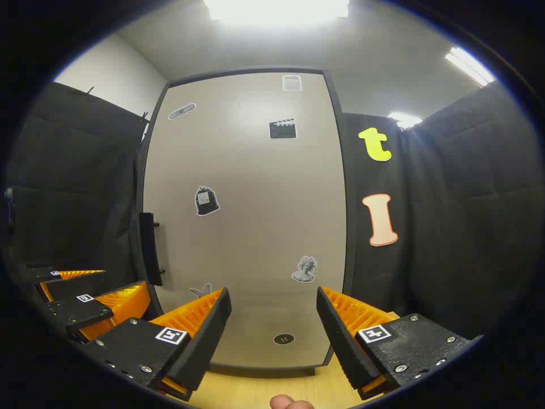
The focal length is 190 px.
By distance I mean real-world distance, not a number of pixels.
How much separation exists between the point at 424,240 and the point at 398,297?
32.4 centimetres

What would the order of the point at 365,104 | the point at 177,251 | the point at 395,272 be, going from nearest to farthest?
the point at 177,251 → the point at 395,272 → the point at 365,104

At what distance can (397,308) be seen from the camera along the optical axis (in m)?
0.577

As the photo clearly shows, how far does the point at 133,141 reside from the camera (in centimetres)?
86.3

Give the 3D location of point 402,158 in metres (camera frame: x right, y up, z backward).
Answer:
(0.724, 0.298, -0.791)

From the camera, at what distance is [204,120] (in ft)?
0.891

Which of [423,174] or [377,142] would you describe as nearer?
[423,174]

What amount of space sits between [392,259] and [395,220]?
0.199 meters

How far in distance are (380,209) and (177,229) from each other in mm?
778

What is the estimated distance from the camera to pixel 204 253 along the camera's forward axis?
0.250m

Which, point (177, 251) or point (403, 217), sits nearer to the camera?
point (177, 251)

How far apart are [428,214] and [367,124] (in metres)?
0.678

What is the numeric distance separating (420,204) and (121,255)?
1.595m

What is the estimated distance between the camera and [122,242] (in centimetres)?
75.2

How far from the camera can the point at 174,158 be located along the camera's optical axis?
266 millimetres

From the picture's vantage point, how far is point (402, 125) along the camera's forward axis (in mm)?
856

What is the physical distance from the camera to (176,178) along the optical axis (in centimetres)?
26.2

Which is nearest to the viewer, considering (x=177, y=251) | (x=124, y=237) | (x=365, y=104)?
(x=177, y=251)

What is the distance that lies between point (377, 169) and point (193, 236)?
86.9 centimetres

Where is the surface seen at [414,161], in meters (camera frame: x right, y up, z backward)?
(0.760, 0.266, -0.726)

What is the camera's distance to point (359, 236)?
68.8 centimetres

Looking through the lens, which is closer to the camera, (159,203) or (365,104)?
(159,203)

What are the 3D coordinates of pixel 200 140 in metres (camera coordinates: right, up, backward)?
(-0.119, 0.121, -0.268)
